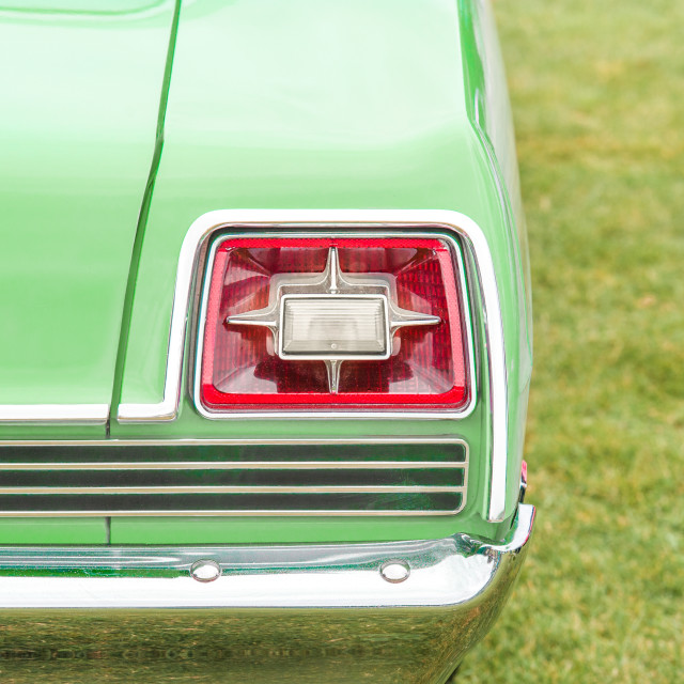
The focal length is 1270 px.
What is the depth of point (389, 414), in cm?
110.6
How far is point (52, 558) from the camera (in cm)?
110.9
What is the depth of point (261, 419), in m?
1.102
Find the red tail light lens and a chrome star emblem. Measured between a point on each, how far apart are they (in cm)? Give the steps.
Red tail light lens: pixel (332, 324), depth: about 109.0 cm
Chrome star emblem: pixel (332, 317), depth: about 109.1 cm
Difference in the image plane: about 0.5 cm
Depth difference = 109.1 - 109.0 = 0.1 cm
Total distance = sqrt(difference in the image plane^2 + depth difference^2) = sqrt(0.5^2 + 0.1^2) = 0.5 cm
